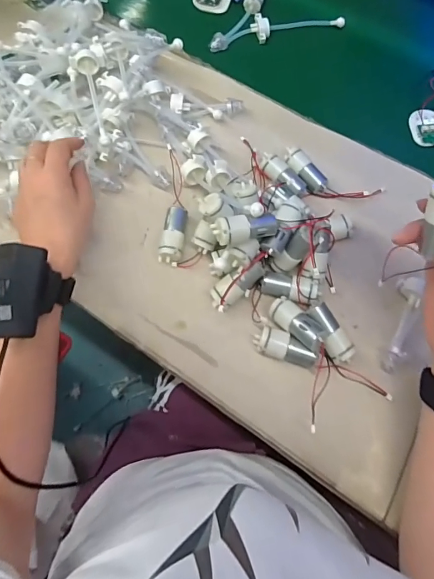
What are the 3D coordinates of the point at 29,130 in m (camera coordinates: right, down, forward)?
(-0.218, -0.189, 0.471)

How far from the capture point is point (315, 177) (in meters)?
0.468

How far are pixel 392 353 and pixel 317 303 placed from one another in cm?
8.7

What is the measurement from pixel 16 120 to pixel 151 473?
414 millimetres

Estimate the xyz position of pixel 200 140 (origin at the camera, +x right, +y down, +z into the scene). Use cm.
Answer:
(-2.0, -18.1, 47.1)

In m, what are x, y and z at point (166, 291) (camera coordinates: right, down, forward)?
(-0.054, -0.004, 0.464)

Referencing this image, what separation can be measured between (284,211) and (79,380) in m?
0.911

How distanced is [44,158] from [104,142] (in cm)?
8.7

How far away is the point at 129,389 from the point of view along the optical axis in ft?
3.830

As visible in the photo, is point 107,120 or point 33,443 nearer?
point 33,443

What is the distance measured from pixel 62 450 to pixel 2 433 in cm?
42.2

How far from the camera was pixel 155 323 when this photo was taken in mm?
458

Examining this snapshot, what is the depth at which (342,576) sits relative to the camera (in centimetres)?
26.2

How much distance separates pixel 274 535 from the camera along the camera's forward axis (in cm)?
26.6

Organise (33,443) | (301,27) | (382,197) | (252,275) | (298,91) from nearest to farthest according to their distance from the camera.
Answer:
(33,443)
(252,275)
(382,197)
(301,27)
(298,91)

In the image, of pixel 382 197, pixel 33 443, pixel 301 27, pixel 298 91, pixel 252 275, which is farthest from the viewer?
pixel 298 91

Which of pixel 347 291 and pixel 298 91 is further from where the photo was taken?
pixel 298 91

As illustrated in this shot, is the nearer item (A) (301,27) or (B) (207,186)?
(B) (207,186)

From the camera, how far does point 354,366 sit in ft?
1.426

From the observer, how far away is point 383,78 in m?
0.553

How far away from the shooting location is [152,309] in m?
0.461

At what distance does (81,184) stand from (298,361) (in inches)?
10.92

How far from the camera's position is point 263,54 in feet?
1.996
